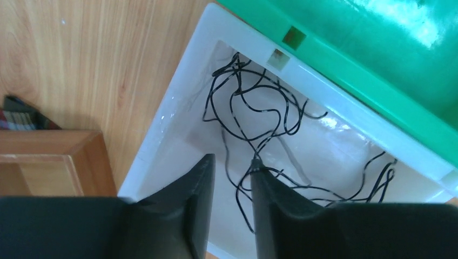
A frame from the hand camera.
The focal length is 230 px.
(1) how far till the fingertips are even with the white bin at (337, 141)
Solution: The white bin at (337, 141): 2.8 centimetres.
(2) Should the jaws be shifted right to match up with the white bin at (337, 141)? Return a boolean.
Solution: True
